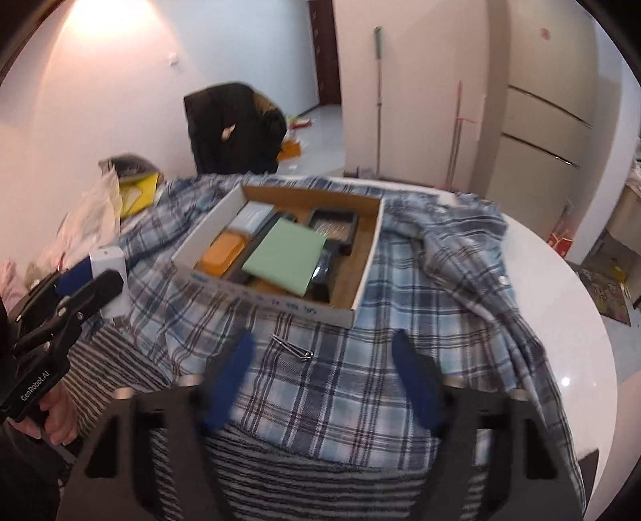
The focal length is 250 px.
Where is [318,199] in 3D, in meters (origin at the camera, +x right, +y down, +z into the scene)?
(-0.001, -0.102, 0.357)

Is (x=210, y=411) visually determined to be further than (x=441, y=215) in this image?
No

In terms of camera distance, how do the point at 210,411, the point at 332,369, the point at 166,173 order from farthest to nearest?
the point at 166,173, the point at 332,369, the point at 210,411

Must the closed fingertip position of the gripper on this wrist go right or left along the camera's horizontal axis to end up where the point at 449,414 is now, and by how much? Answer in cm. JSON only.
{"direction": "right", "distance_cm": 4.1}

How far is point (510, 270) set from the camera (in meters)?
0.272

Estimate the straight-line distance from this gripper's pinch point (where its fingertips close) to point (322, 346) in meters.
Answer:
0.114

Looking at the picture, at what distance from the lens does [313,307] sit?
9.18 inches

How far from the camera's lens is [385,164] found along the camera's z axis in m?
1.603

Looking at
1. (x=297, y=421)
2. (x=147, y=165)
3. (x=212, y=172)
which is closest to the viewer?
(x=297, y=421)

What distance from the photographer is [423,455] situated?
0.152 m

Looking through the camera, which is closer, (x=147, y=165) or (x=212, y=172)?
(x=147, y=165)

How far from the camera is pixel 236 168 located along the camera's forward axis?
1422mm

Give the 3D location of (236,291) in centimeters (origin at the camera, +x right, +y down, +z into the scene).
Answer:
(-9.1, 2.6, 26.2)

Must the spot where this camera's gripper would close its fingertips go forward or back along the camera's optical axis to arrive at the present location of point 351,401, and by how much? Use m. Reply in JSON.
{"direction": "forward", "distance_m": 0.066}

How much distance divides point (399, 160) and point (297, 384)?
168.0 centimetres

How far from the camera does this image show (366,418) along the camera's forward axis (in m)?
0.183

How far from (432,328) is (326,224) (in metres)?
0.196

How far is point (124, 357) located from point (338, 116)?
152.87 inches

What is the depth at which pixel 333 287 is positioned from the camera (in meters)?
0.276

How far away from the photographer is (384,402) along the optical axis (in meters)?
0.191

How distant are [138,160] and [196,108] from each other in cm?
96.3

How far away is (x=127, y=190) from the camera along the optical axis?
473 millimetres

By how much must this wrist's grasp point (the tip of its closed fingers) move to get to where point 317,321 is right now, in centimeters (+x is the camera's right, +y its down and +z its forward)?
(-0.3, 1.9, 12.4)

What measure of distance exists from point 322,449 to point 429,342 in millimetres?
147

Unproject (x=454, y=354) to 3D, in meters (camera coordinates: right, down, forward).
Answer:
(0.137, 0.088, 0.213)

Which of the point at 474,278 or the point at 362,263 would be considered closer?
the point at 474,278

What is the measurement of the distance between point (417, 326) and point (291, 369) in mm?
137
